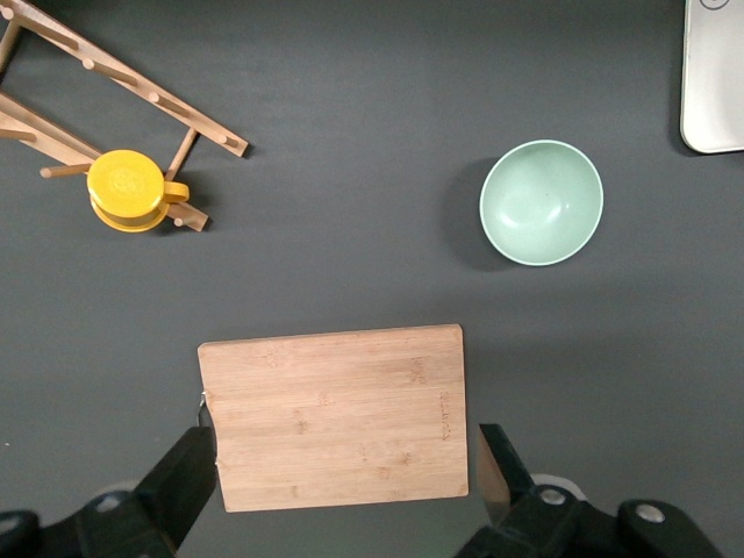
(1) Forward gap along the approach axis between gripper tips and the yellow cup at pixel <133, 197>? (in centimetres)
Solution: 28.5 cm.
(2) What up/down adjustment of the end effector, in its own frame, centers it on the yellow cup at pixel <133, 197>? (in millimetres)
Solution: Up 123 mm.
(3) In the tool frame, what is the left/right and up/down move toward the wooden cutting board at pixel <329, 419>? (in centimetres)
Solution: Left 5.0 cm, down 14.9 cm.
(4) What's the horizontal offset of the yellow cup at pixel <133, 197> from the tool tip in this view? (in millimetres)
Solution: Left 227 mm.
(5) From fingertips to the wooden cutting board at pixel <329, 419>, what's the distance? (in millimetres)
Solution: 435 mm.
